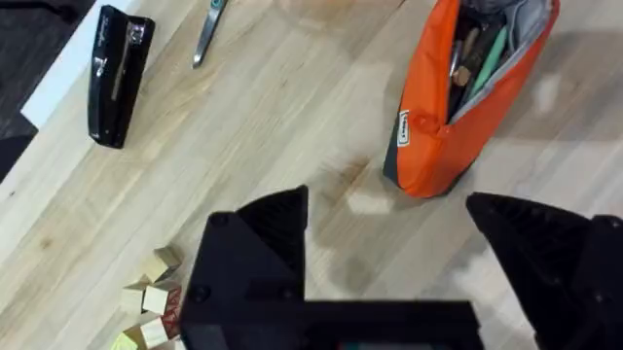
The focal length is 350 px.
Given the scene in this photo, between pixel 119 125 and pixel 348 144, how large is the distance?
1.019 ft

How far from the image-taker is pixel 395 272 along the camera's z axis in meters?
0.404

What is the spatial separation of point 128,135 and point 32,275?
0.251 m

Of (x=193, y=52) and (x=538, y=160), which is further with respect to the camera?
(x=193, y=52)

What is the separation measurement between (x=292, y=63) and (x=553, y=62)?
0.297 m

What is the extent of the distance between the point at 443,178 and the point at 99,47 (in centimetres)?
44.1

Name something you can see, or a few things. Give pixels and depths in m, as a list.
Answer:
- shiny black stapler (115, 74): 0.465 m

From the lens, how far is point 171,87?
0.485 meters

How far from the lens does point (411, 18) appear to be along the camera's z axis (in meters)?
0.425

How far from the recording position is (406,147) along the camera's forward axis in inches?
14.28

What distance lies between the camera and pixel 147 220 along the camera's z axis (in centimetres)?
47.8

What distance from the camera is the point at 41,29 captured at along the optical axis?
1.602 m

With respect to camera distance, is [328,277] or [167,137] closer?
[328,277]

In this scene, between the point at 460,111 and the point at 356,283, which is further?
the point at 356,283

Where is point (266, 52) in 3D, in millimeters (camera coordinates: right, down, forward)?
(-55, -164, 460)

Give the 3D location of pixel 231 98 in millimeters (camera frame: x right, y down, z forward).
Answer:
(-102, -105, 465)

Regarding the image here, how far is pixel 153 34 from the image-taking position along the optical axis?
0.499 meters

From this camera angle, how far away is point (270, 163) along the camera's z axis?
1.464ft
